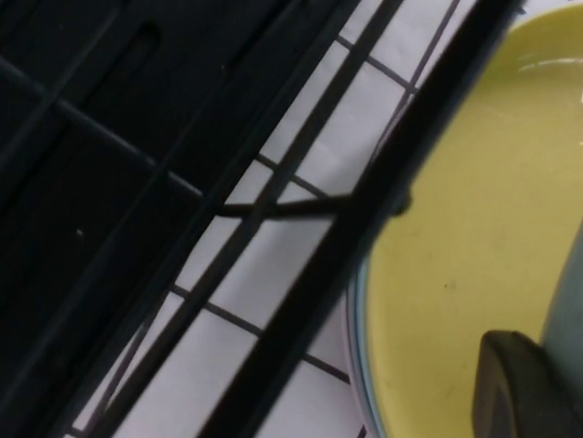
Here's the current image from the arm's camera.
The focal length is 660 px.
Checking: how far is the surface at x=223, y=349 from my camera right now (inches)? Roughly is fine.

roughly 9 in

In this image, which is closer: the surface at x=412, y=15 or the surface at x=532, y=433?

the surface at x=532, y=433

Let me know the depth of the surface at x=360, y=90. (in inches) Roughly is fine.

roughly 10 in

